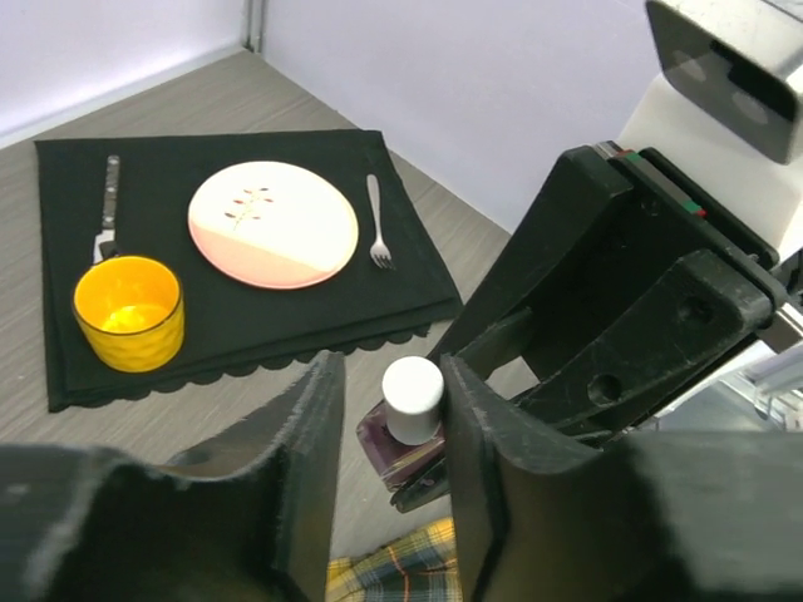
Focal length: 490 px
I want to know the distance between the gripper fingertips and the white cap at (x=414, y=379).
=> 25 mm
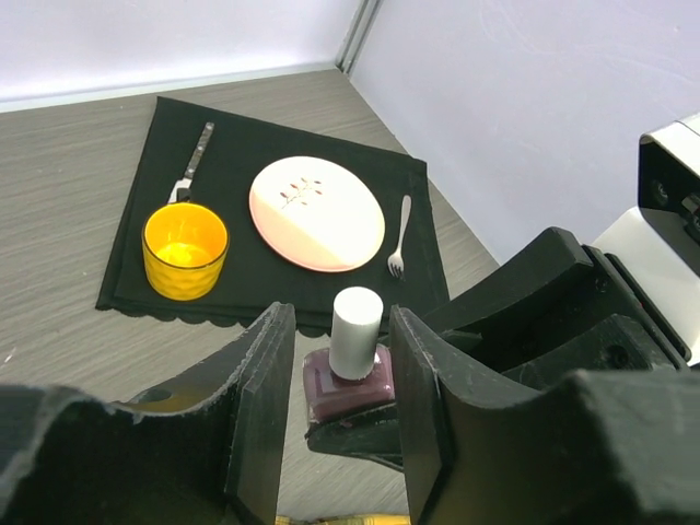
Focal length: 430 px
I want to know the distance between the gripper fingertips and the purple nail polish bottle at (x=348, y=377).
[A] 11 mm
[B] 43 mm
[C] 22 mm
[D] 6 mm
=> [C] 22 mm
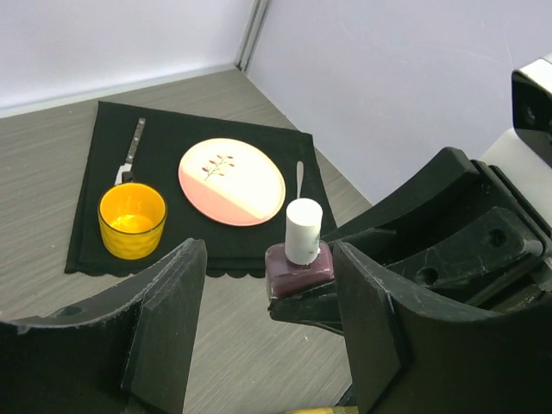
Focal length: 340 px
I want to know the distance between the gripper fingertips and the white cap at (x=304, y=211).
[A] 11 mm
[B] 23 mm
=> [B] 23 mm
